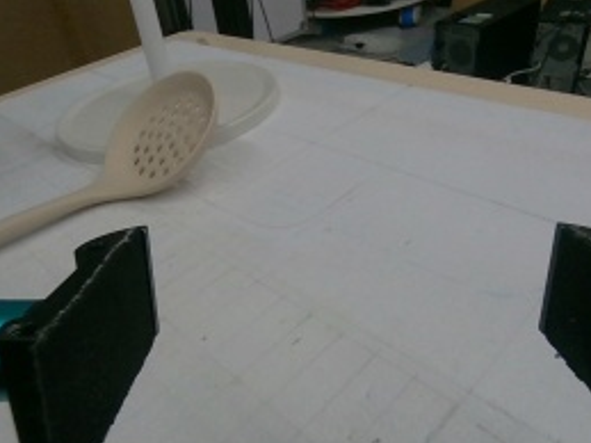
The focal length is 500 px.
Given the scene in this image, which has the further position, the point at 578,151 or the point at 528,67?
the point at 528,67

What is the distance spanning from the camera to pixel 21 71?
5.993 ft

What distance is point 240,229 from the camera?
30.4 cm

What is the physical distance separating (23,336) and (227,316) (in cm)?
18.3

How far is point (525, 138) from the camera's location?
34.8cm

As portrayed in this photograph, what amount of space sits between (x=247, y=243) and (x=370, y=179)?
0.097 m

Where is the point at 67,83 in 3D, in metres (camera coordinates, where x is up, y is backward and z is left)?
(0.166, -0.600, 0.275)

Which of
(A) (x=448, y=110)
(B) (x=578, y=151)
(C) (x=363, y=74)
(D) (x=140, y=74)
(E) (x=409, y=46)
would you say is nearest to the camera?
(B) (x=578, y=151)

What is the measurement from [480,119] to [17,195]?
0.360 m

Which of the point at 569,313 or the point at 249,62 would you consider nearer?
the point at 569,313

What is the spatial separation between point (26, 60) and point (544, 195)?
6.543ft

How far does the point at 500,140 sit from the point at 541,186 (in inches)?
2.43

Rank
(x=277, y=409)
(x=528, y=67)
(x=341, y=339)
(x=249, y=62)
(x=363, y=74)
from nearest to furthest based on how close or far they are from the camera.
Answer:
1. (x=277, y=409)
2. (x=341, y=339)
3. (x=363, y=74)
4. (x=249, y=62)
5. (x=528, y=67)

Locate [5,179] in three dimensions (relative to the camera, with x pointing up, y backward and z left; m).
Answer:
(0.035, -0.406, 0.238)

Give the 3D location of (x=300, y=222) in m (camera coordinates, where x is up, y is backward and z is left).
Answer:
(-0.001, -0.302, -0.003)

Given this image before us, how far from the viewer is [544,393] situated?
188mm

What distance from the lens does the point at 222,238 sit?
29.9cm

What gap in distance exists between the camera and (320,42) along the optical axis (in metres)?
2.745

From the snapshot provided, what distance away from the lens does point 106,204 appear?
350 mm

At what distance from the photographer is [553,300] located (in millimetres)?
98

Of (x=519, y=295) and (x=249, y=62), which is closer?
(x=519, y=295)

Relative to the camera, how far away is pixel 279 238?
0.292 m

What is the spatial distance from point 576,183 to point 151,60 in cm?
35.4
